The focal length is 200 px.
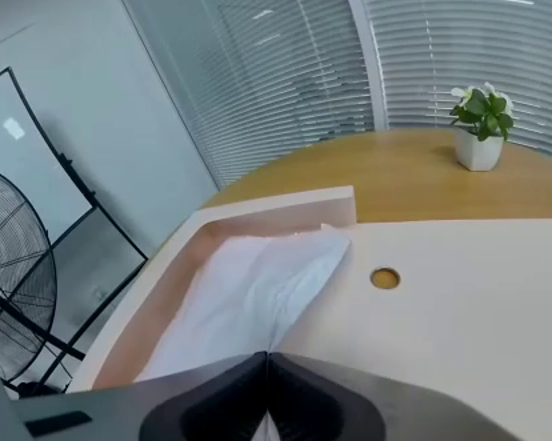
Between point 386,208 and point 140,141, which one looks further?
point 140,141

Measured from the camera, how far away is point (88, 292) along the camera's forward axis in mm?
989

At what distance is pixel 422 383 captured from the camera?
96 mm

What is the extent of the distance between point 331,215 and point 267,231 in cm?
8.1

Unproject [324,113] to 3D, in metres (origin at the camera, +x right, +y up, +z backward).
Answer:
(0.167, 0.368, -0.661)

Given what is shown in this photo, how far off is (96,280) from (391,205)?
5.320 feet

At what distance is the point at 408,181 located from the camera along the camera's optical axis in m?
0.299

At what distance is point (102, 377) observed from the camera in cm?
11.3

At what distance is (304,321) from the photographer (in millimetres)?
165

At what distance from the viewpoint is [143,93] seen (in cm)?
106.6

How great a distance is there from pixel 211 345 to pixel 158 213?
4.568 feet

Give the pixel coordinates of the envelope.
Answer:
(258, 287)

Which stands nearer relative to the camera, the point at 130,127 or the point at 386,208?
the point at 386,208

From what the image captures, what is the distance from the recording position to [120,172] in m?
1.082

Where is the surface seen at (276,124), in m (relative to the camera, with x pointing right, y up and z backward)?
(0.005, 0.390, -0.796)

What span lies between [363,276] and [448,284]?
0.082 metres

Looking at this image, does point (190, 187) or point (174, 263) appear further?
point (190, 187)

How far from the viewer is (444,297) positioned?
5.50 inches
